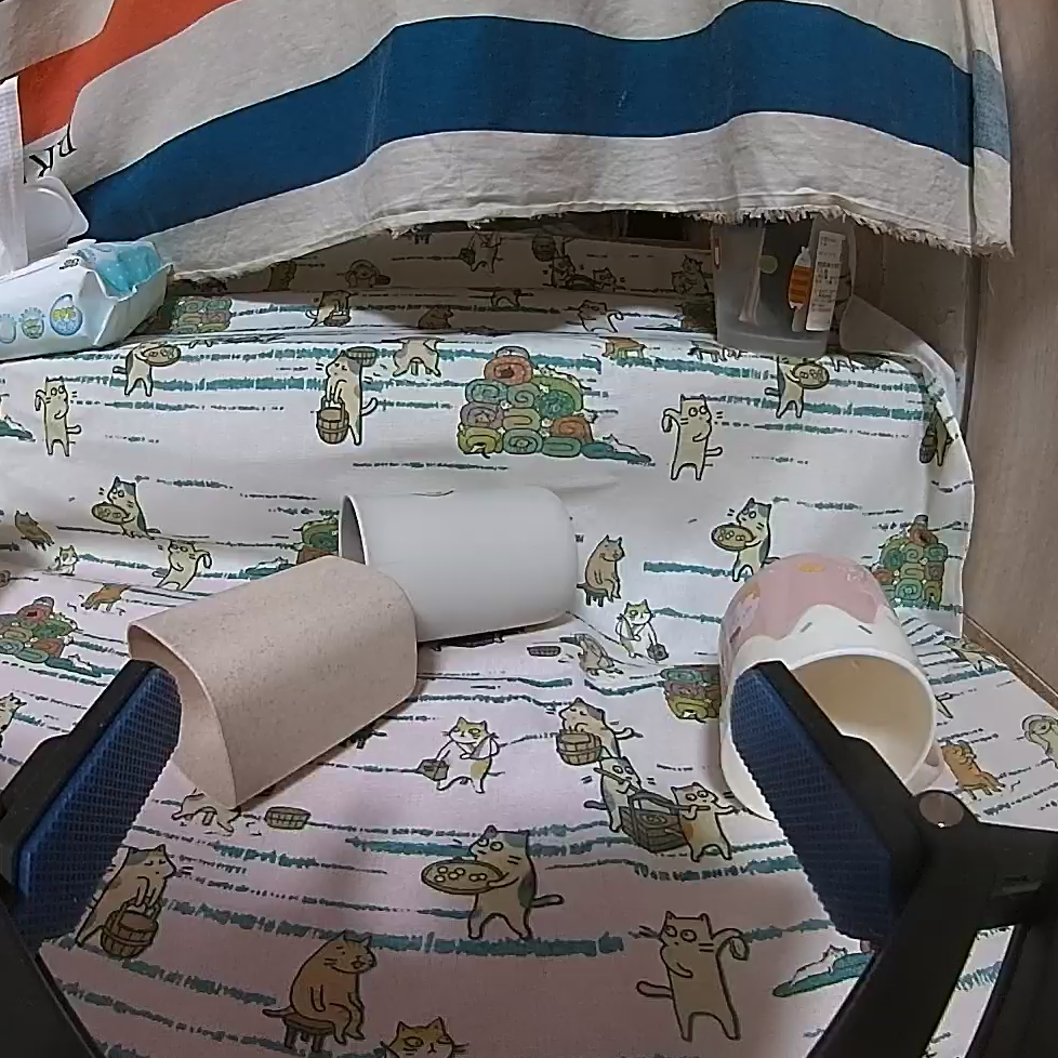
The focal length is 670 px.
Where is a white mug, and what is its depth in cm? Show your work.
Pixel: (478, 560)
Edges: (454, 490), (462, 635)
Size in the image = √((462 - 454)² + (635 - 490)²) = 145 px
True size ≈ 7.3 cm
Distance = focal length · true size / size in the image = 670 · 7.3 / 145 = 33.7 cm
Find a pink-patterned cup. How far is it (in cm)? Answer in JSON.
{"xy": [815, 613], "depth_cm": 20.9}
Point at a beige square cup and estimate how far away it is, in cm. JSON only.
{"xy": [286, 662], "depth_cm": 22.5}
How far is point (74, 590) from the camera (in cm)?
36.7
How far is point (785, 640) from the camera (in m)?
0.20
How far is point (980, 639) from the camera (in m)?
0.32
